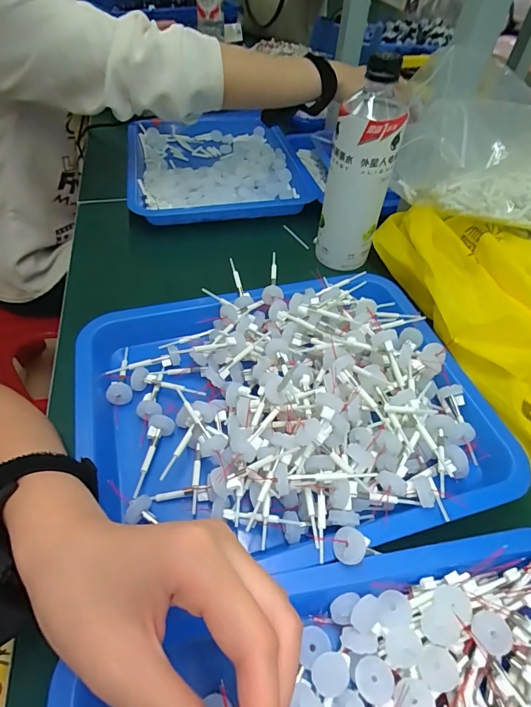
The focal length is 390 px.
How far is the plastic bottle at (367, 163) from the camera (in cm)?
43.2
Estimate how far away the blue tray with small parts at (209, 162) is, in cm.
63.3
